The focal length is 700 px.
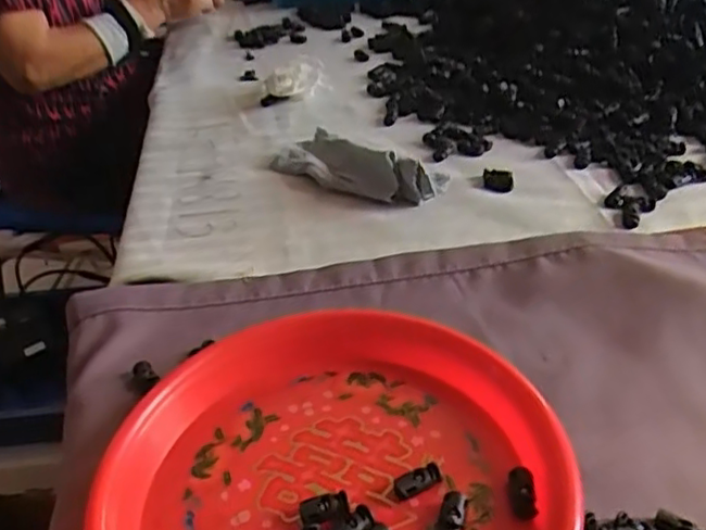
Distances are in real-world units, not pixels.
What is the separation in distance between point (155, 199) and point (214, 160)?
0.305ft

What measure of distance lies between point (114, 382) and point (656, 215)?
0.464m

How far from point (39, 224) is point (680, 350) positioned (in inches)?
39.91

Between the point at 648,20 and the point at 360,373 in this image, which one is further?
the point at 648,20

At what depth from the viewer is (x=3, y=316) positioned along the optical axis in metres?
0.948

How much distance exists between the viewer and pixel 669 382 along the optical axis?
44.5 centimetres

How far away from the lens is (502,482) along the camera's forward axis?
0.396m

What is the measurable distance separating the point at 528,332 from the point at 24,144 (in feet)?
2.808

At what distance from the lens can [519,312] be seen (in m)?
0.514

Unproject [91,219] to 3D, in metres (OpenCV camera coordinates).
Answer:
(-0.427, -0.074, 1.139)

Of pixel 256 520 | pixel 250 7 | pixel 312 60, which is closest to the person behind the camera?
pixel 256 520

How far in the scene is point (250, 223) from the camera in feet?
2.120

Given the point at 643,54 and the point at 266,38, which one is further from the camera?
the point at 266,38

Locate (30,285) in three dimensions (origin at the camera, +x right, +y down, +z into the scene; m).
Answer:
(-0.495, 0.031, 1.072)

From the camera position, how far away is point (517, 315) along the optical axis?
0.513 meters

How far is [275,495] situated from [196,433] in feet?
0.231

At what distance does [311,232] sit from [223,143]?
21.8 centimetres

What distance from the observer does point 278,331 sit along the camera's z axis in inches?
18.90

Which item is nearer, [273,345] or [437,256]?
[273,345]

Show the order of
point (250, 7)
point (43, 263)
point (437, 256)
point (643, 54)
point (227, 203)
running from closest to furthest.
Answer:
1. point (437, 256)
2. point (227, 203)
3. point (643, 54)
4. point (43, 263)
5. point (250, 7)

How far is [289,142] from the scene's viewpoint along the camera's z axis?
78.0 centimetres

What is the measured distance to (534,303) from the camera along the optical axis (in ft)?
1.693

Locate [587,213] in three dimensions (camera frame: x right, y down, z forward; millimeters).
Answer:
(207, -46, 618)
